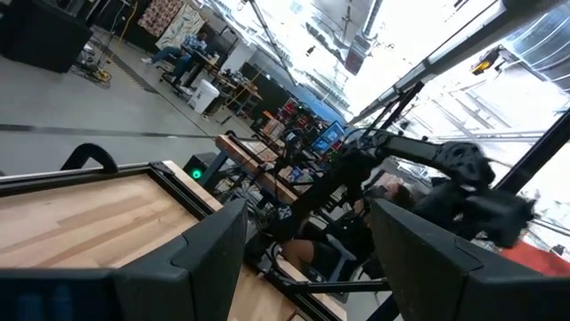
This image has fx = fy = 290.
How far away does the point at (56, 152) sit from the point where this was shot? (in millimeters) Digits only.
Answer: 2067
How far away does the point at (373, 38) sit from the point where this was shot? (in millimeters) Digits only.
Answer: 4214
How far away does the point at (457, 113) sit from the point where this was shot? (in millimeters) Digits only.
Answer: 4420
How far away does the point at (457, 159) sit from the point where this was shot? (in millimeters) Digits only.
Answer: 473
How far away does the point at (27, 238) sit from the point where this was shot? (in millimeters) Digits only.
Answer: 414
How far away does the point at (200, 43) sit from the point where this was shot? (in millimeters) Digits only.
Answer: 5486
